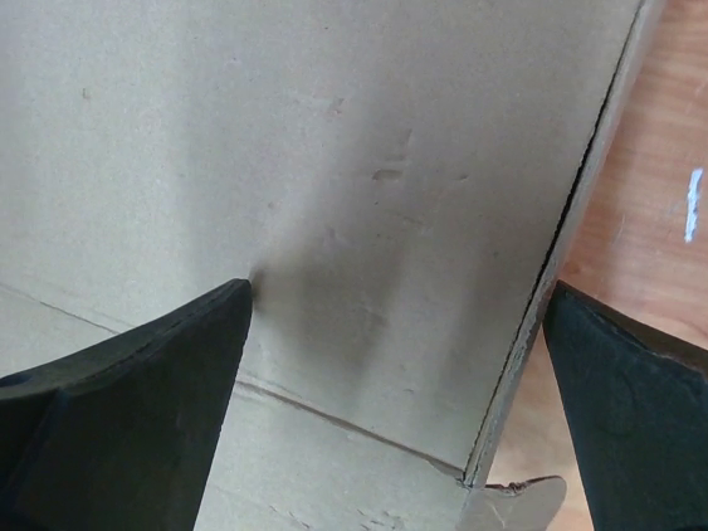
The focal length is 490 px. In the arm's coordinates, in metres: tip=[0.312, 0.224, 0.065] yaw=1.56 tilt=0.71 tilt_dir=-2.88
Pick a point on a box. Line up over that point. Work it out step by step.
Box: at (359, 116)
Where the gripper would land: (394, 271)
Gap right in the image ≈ -0.012 m
Gap up in the image ≈ 0.053 m
Image right, in the arm's axes = (cos(yaw), sin(yaw)) = (cos(1.56), sin(1.56)) = (0.011, 1.000)
Image up, in the arm's axes = (-sin(yaw), cos(yaw)) = (-1.000, 0.011)
Move = gap right × image right + gap up × image up = -0.012 × (0.011, 1.000) + 0.053 × (-1.000, 0.011) = (-0.053, -0.011) m
Target = tip + move = (0.312, 0.224) + (-0.053, -0.011) = (0.259, 0.213) m
Distance to move = √((-0.053)² + (-0.011)²) = 0.054 m
Lined up before moving (within 0.02 m)? 0.054 ≥ 0.02, so no
